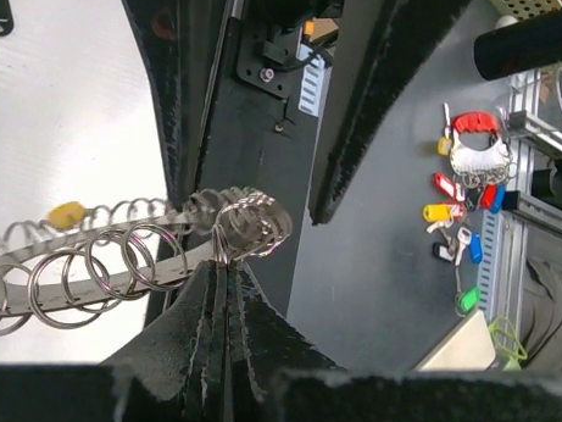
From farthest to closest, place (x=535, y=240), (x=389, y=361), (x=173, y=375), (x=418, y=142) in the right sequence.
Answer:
(x=535, y=240) > (x=418, y=142) > (x=389, y=361) > (x=173, y=375)

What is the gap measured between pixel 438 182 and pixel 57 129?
1.603ft

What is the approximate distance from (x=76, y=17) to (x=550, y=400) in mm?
458

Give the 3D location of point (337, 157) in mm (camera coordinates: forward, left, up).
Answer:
(125, -13, 12)

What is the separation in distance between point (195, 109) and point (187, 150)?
1.0 centimetres

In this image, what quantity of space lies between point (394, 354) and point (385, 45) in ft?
1.923

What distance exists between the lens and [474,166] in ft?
2.477

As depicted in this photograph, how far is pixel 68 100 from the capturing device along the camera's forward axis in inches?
16.21

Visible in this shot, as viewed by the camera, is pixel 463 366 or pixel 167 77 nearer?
pixel 167 77

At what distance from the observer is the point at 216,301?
10.9 cm

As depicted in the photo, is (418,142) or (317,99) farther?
(418,142)

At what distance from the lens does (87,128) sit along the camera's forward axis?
1.380 feet

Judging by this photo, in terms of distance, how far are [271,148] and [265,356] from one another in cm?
46.7

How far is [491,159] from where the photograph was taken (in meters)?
0.780

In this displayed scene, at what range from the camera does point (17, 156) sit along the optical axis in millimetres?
386

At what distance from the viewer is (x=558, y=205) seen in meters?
0.888

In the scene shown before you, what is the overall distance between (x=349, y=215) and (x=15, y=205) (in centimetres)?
35.6

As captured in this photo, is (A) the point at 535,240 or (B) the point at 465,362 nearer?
(B) the point at 465,362

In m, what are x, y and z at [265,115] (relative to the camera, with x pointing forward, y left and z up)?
(0.538, 0.017, 0.097)

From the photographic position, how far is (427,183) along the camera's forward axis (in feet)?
2.288

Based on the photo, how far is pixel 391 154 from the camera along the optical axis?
0.659 metres

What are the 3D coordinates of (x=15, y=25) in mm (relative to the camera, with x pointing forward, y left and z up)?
(387, 204, 143)

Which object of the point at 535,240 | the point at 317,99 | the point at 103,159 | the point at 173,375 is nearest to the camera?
the point at 173,375
